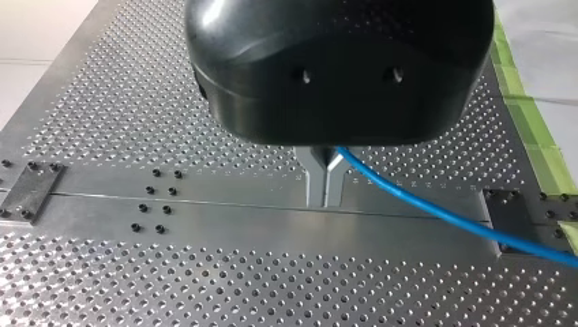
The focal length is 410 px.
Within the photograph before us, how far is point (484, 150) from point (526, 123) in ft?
0.345

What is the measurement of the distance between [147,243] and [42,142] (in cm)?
25.4

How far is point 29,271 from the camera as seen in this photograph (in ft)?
1.559

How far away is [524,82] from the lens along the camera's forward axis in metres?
0.730

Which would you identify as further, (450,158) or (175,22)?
(175,22)

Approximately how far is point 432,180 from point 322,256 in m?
0.201

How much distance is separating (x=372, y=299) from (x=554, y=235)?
254 millimetres

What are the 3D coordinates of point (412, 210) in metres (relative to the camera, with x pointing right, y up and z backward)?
(0.156, -0.045, -0.543)

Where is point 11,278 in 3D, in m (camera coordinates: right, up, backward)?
(-0.322, -0.117, -0.473)

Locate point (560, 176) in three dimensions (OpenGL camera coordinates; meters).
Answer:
(0.377, 0.000, -0.587)

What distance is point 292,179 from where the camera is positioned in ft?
1.884

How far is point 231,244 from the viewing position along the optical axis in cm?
50.4

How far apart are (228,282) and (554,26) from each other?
0.856 metres

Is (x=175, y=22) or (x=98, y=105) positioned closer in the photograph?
(x=98, y=105)

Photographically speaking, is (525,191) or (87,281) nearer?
(87,281)

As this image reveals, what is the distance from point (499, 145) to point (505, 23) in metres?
0.377

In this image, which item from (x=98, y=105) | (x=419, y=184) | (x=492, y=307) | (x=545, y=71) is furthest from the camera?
(x=545, y=71)

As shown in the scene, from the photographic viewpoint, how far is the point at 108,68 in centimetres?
72.8

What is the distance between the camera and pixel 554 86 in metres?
0.726

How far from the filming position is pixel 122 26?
2.677 ft

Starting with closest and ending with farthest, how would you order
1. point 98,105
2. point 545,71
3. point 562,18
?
point 98,105
point 545,71
point 562,18

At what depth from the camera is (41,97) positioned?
675 mm

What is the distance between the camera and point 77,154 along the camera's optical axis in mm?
595
